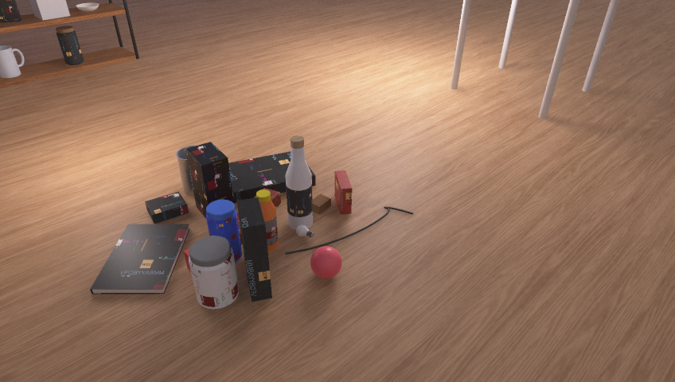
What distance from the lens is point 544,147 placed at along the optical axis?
148.1 cm

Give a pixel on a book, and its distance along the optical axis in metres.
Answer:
[142,260], 0.999 metres

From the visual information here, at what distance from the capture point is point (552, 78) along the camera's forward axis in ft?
5.189

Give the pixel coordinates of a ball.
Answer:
(325,262)

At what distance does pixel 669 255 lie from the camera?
41.50 inches

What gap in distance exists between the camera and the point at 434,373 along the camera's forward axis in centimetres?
79.4

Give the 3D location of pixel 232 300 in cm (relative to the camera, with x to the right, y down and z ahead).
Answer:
(-20.7, 21.4, 91.1)

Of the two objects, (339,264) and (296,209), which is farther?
(296,209)

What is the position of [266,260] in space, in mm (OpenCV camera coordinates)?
(-134, 131, 875)

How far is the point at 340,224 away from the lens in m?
1.135

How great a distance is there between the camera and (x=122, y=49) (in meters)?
2.219

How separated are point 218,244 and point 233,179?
39.1 centimetres

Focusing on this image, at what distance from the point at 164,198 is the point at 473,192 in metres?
0.809

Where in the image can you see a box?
[208, 175]

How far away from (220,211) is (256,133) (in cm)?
64.0

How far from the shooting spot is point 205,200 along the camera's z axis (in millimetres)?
1093

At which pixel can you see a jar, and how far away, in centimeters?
(213,271), 84.8 centimeters

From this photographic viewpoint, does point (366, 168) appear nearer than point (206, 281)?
No

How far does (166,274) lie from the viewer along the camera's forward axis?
96.4 cm

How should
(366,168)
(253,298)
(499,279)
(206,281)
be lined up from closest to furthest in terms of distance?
1. (206,281)
2. (253,298)
3. (499,279)
4. (366,168)

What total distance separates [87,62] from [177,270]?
1502 mm
